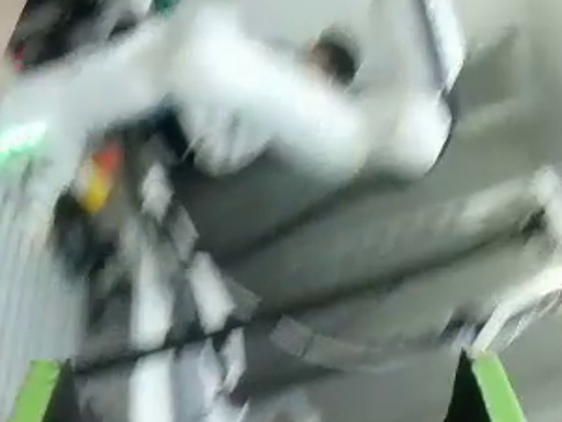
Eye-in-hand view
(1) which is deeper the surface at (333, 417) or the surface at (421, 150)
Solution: The surface at (333, 417).
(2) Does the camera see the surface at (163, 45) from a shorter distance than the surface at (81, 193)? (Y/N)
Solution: Y.
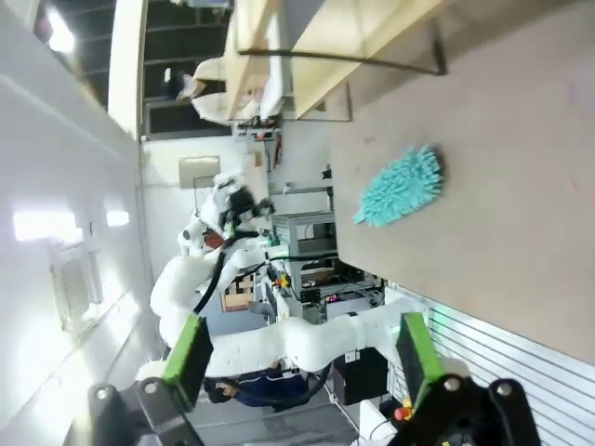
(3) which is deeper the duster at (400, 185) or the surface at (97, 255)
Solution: The surface at (97, 255).
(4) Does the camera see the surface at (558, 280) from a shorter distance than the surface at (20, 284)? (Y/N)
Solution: Y.
